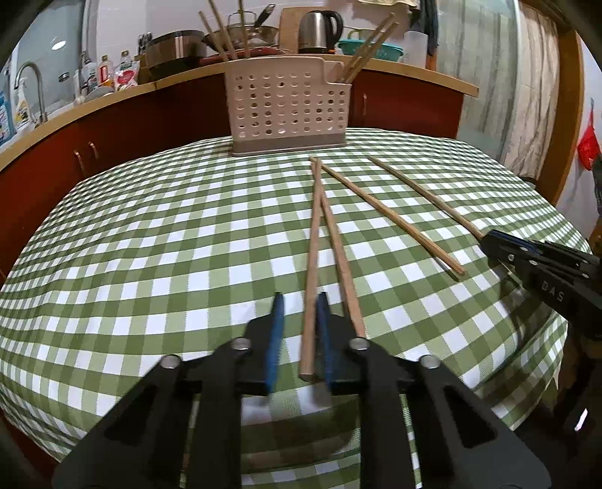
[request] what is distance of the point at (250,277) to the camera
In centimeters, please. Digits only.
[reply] 14.9
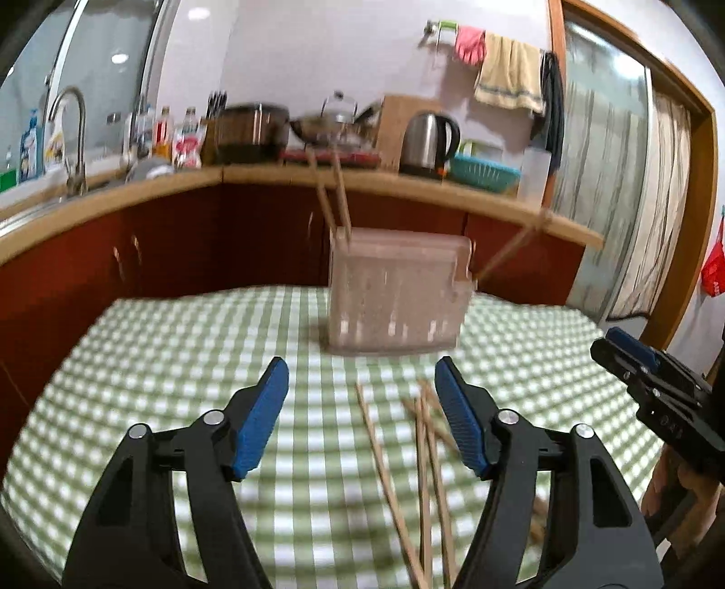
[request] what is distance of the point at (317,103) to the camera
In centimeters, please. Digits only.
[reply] 109.9
